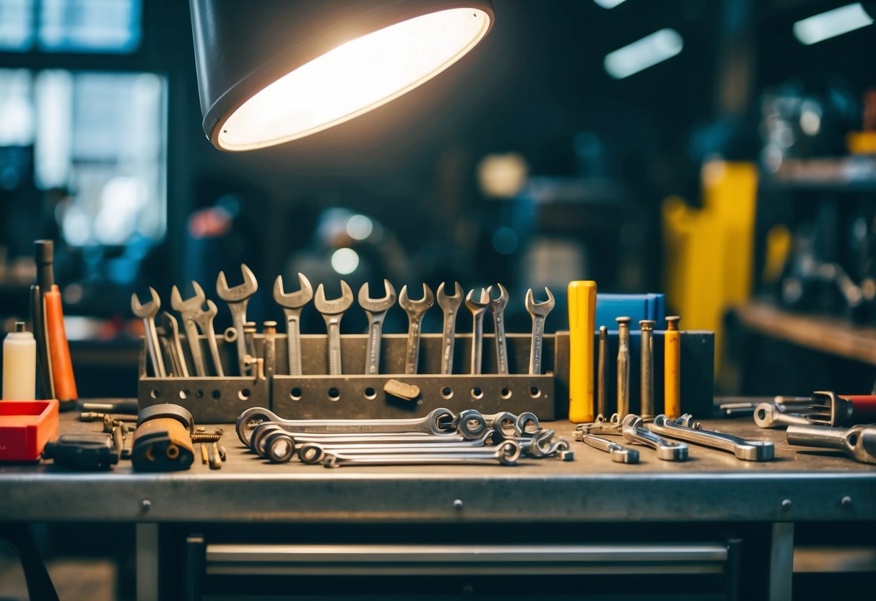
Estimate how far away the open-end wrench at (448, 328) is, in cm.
160.9
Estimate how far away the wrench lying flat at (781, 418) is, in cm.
162.9
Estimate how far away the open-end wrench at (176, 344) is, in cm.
162.1
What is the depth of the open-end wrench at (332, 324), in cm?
159.0
